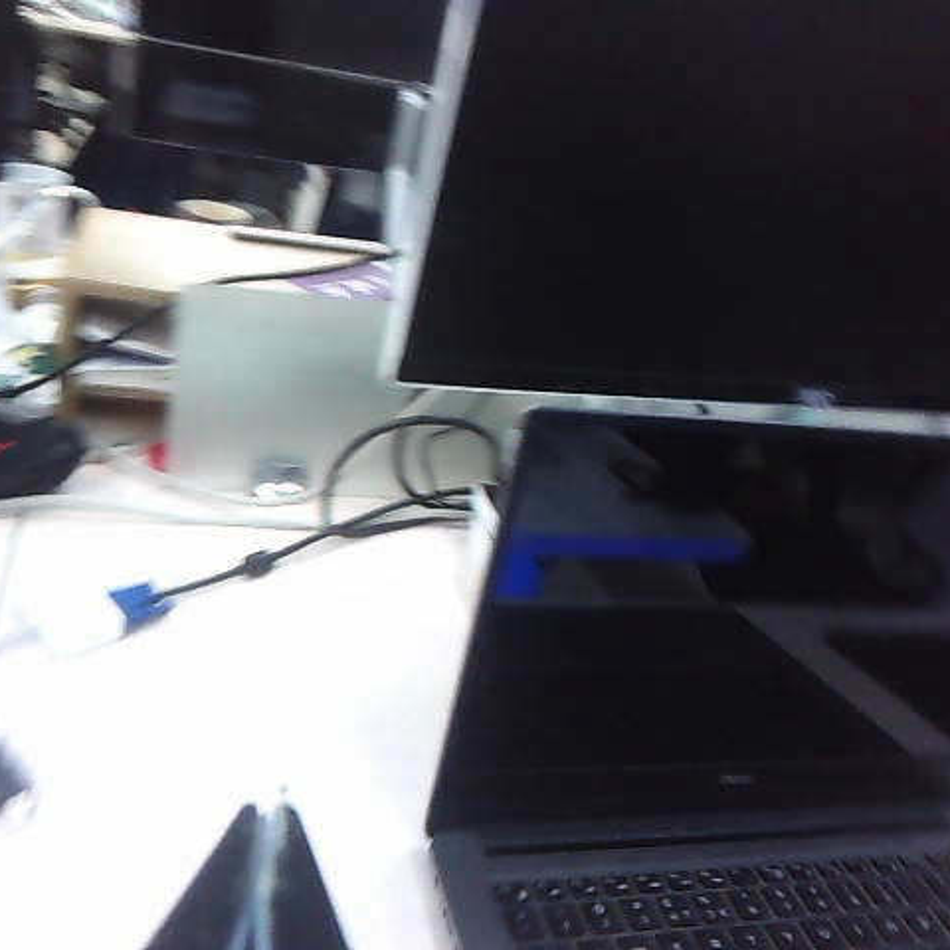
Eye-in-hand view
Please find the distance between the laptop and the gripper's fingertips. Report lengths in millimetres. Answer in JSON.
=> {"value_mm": 402}
